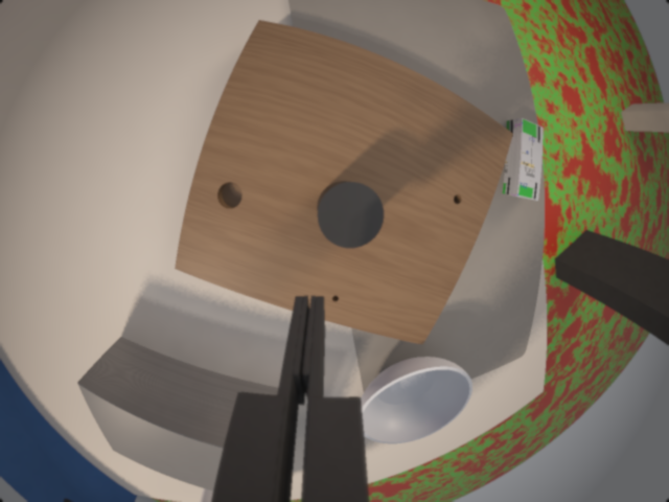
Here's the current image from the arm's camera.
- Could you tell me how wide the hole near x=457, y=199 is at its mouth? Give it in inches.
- 0.3 in
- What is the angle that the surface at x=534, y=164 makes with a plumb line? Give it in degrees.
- 90°
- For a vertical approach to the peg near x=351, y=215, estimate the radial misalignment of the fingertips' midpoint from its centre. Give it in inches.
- 1.7 in
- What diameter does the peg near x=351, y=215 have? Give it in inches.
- 1.4 in
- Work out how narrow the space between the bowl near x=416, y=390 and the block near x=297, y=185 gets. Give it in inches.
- 0.5 in
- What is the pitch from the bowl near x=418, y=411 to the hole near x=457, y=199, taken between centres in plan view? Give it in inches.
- 7.5 in
